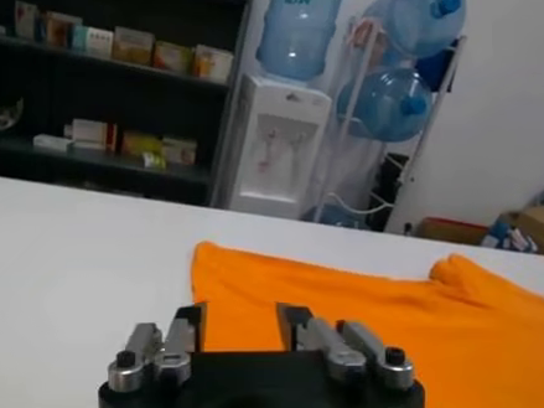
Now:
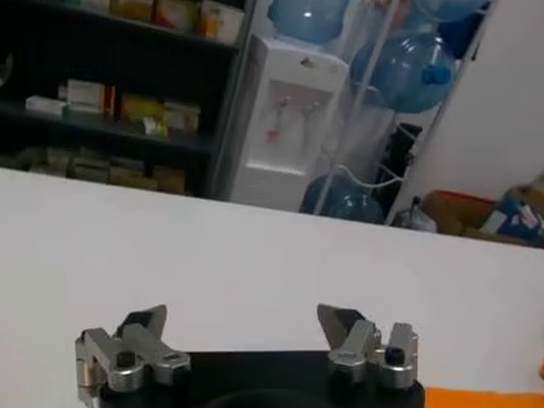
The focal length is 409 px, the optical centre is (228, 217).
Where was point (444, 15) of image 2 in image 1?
[417, 52]
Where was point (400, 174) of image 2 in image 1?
[390, 201]
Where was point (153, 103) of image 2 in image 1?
[152, 139]
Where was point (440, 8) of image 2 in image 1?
[414, 45]
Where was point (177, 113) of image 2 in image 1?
[175, 148]
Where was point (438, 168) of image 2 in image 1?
[426, 195]
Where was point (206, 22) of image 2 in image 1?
[199, 64]
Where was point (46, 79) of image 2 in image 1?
[55, 121]
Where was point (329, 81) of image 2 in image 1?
[314, 113]
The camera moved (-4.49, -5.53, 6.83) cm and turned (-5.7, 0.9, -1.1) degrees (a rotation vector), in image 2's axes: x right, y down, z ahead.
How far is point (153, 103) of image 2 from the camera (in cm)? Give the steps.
Same point in image 1: (152, 139)
Lens distortion: small
Corrected for the turn = (152, 139) rotated by (5.7, -0.9, 1.1) degrees = (145, 94)
Shift in y = 94 − 103 = -9 px, too small to triangulate
Estimated depth ≈ 163.9 cm
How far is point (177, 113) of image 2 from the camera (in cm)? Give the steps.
Same point in image 1: (175, 148)
Lens distortion: small
Corrected for the turn = (175, 148) rotated by (5.7, -0.9, 1.1) degrees = (169, 104)
Shift in y = 104 − 113 = -9 px, too small to triangulate
Estimated depth ≈ 165.2 cm
